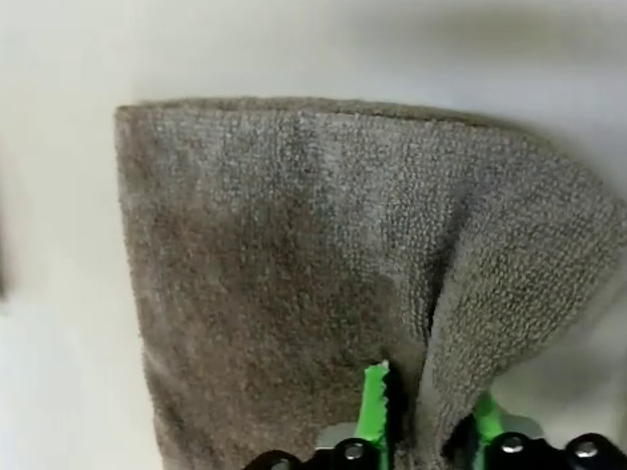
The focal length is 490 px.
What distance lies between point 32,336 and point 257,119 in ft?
0.557

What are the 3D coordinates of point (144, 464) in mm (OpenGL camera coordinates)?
(-85, -112, -213)

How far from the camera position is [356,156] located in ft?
0.425

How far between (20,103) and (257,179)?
4.72 inches

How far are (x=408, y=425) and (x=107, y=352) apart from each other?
0.133 metres

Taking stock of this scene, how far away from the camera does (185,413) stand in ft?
0.579

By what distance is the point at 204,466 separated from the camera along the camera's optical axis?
7.10 inches

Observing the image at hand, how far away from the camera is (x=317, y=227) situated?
139 millimetres

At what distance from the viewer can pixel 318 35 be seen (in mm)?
132

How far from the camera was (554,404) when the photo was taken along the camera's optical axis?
0.138 meters

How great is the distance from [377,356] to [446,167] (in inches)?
2.39

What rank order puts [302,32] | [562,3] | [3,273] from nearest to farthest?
[562,3], [302,32], [3,273]

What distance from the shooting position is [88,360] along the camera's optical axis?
0.665 feet

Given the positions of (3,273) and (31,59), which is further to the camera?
(3,273)

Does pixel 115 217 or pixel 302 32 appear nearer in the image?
pixel 302 32

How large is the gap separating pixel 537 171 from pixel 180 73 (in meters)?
0.112

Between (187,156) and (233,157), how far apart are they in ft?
0.055

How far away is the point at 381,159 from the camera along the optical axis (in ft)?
0.418

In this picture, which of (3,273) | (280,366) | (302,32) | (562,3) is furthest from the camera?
(3,273)

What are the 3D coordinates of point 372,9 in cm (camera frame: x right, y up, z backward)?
(1.6, 6.3, -12.5)

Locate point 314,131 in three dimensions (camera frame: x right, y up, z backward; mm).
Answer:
(0, 29, -132)

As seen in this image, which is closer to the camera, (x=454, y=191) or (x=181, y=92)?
(x=454, y=191)

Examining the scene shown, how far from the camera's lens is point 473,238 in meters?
0.121
